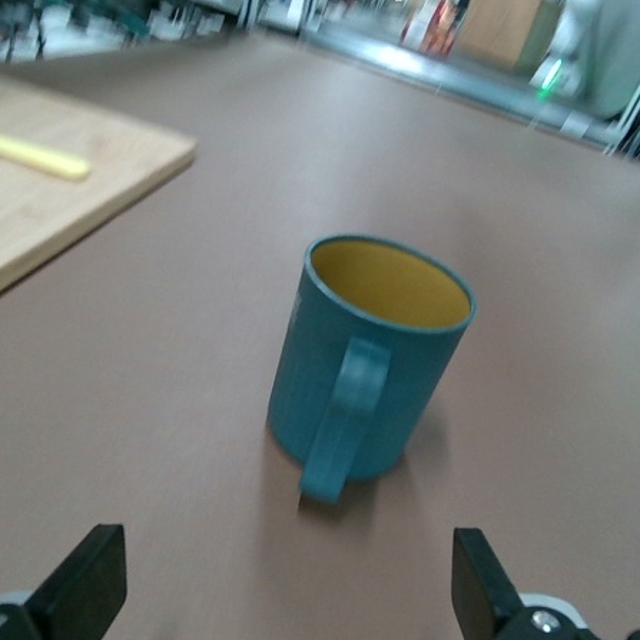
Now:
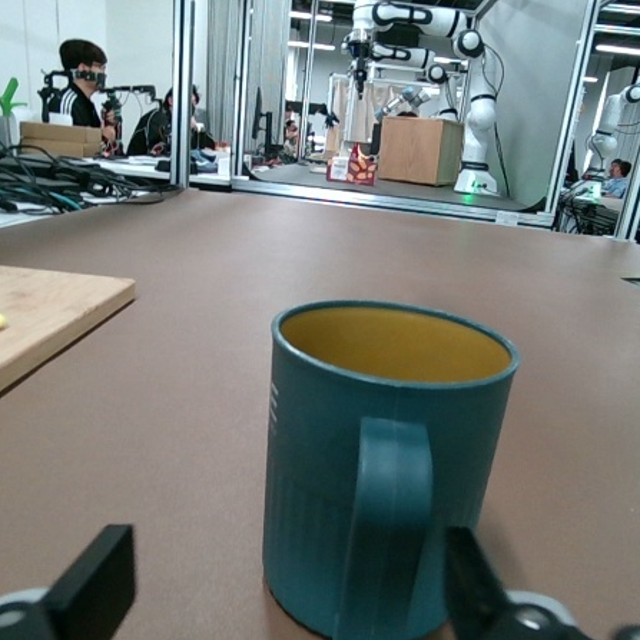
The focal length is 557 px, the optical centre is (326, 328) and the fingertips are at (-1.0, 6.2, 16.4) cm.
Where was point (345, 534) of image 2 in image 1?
[326, 404]
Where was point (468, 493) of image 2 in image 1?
[409, 405]
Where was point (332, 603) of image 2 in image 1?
[309, 441]
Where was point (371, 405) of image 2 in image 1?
[358, 330]
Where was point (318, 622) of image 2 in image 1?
[298, 451]
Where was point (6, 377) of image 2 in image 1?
[90, 223]
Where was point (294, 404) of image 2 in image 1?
[307, 315]
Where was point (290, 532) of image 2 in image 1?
[292, 394]
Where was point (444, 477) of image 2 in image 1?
[393, 390]
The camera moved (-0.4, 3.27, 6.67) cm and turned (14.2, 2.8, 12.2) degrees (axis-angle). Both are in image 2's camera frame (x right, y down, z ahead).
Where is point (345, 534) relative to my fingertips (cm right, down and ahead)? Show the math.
Match in image 1: (326, 404)
Lens distortion: small, but there's too little parallax to triangulate reliably
Depth by eye ≈ 16.2 cm
Right of the camera = (x - centre x) × depth / focal length = (345 - 326) × 16.2 / 557 = 0.6 cm
Down from the camera = (y - centre y) × depth / focal length = (534 - 328) × 16.2 / 557 = 6.0 cm
Offset = (right, down, depth) - fingertips = (0.6, 6.0, 16.2) - (-1.0, 6.2, 16.4) = (1.6, -0.2, -0.2) cm
Is that point where the fingertips would close? yes
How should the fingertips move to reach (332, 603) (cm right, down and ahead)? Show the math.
Match in image 1: (309, 441)
Lens distortion: small
With the camera's turn undone = (309, 441) rotated by (-14.2, -2.8, -12.2) degrees = (321, 599)
Shift in x = 321 - 332 = -11 px
Pixels from centre = 321 - 326 = -5 px
Depth = (focal length × move right - pixels from centre × move ahead) / shift = (557 × (-0.4) - (-5) × 6.67) / (-11) = (-222.8 - (-33.35)) / (-11) = -189.45 / (-11) = 17.2 cm
Right of the camera = (x - centre x) × depth / focal length = (332 - 326) × 17.2 / 557 = 0.2 cm
Down from the camera = (y - centre y) × depth / focal length = (603 - 328) × 17.2 / 557 = 8.5 cm
Offset = (right, down, depth) - fingertips = (0.2, 8.5, 17.2) - (-1.0, 6.2, 16.4) = (1.2, 2.3, 0.8) cm
Is that point where the fingertips would close? no
